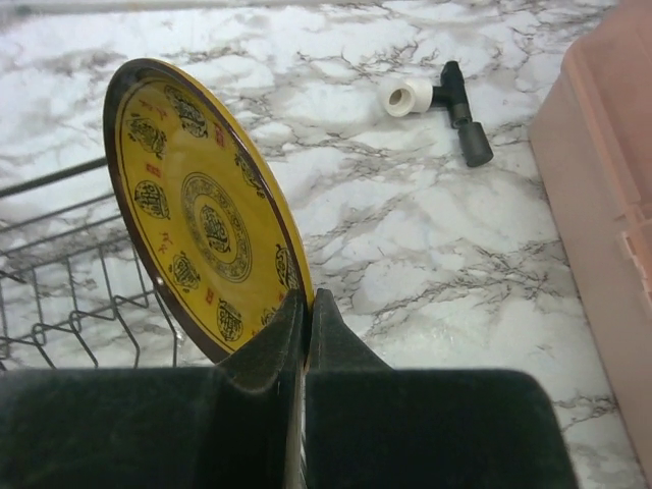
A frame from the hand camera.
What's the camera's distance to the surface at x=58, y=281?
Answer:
38.4 cm
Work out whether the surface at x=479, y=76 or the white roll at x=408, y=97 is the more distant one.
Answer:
The surface at x=479, y=76
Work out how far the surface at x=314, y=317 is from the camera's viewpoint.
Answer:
11.4 cm
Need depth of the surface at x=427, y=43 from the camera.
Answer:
49.2 cm
